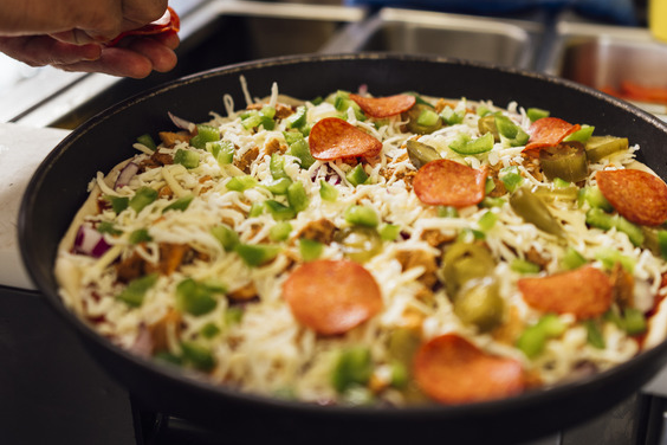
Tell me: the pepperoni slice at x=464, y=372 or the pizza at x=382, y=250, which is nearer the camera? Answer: the pepperoni slice
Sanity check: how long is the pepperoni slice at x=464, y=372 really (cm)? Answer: approx. 4.5 cm
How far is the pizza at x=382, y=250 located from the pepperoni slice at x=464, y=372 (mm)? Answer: approx. 92 mm
